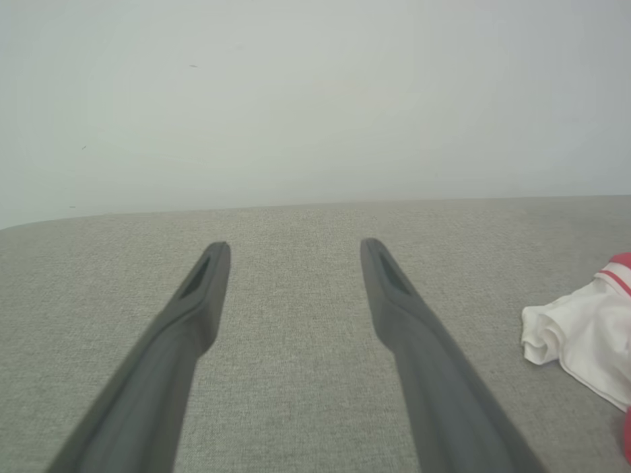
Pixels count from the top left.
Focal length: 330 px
(1) Please compare pixel x=54, y=367 and pixel x=264, y=21 and say which is nearer to the camera.
Solution: pixel x=54, y=367
(2) Distance of the pale wall at x=299, y=95 from camera < 0.33 metres? True or false?
Solution: false
(3) Looking at this photo, what's the depth of pixel x=187, y=297?
Solution: 0.080 metres
(4) As seen in the photo, which lies farther from the camera: pixel x=539, y=338 or pixel x=131, y=135?
Solution: pixel x=131, y=135
